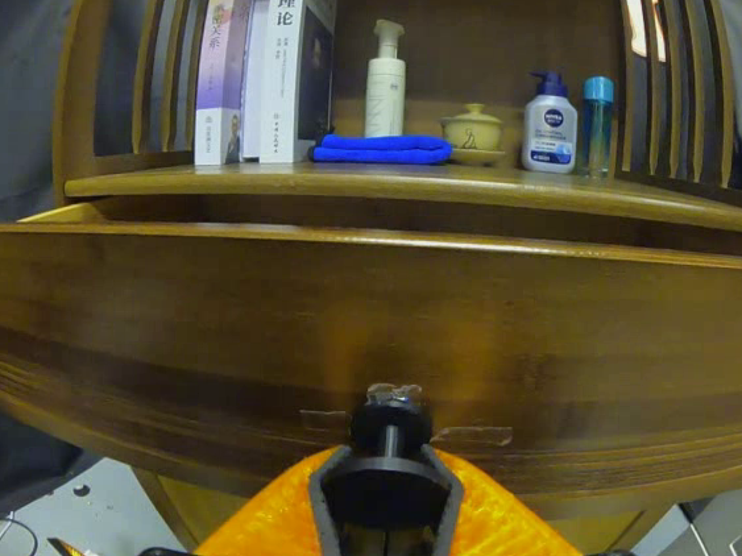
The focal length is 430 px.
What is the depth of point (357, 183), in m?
0.24
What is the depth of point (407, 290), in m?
0.14
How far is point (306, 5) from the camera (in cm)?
34.3
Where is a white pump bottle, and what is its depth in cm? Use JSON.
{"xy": [385, 78], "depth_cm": 43.5}
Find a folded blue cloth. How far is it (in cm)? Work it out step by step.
Position in the image: (381, 148)
Edge pixels: (312, 149), (451, 151)
Size in pixels = √((451 - 312)² + (151 - 149)²) = 139 px
True size ≈ 13.9 cm
Depth = focal length · true size / size in pixels = 430 · 13.9 / 139 = 43.0 cm
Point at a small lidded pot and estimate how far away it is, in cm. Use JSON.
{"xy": [471, 127], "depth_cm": 45.5}
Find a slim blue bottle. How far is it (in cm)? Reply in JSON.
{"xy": [596, 124], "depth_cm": 44.3}
